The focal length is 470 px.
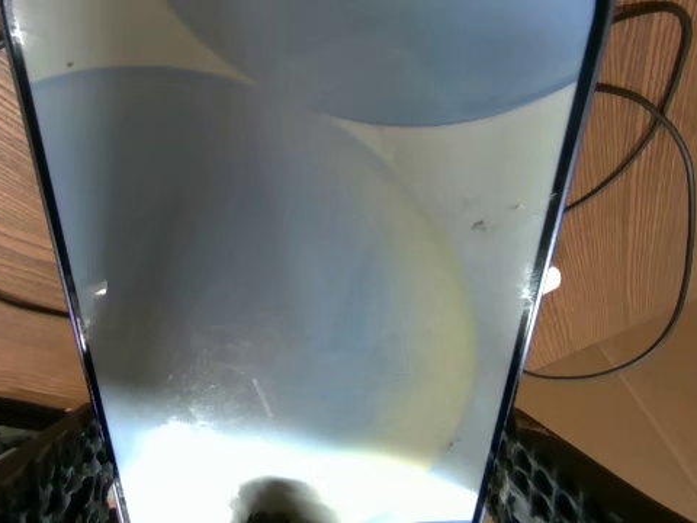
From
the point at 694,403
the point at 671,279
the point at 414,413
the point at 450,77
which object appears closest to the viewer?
the point at 450,77

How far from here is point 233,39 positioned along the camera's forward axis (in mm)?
60

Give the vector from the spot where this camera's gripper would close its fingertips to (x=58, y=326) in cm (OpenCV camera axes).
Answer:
(-22.2, 1.8, 26.2)

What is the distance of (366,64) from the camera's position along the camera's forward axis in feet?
0.201

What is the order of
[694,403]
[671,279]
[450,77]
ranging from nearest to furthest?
[450,77], [671,279], [694,403]

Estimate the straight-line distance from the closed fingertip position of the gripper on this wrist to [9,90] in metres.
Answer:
0.225

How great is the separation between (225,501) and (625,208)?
0.503 m

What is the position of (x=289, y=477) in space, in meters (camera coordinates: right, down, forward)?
(-0.012, 0.042, 0.091)

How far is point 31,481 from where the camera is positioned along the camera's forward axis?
0.063 m

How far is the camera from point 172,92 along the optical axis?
62 mm

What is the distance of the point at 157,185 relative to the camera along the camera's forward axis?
67mm

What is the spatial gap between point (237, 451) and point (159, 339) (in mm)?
27

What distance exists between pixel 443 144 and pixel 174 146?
0.037 m

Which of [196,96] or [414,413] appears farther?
[414,413]

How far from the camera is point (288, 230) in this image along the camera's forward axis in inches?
2.79

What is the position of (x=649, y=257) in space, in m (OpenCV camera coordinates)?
(0.365, -0.004, 0.605)

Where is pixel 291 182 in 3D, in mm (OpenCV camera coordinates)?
(-8, -11, 68)

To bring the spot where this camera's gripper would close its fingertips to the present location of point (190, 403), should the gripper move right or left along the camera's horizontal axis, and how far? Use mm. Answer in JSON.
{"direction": "left", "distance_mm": 19}

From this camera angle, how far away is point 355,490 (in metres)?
0.092

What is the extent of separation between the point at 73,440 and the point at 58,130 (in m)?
0.050

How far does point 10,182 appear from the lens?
9.77 inches

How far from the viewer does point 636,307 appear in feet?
2.412

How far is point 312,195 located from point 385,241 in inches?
0.51

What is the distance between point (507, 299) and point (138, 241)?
58mm

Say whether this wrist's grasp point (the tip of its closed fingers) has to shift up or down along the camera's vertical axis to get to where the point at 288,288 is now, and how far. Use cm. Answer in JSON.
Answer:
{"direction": "up", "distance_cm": 3.0}

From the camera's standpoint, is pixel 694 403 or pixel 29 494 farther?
pixel 694 403

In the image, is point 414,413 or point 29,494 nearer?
point 29,494
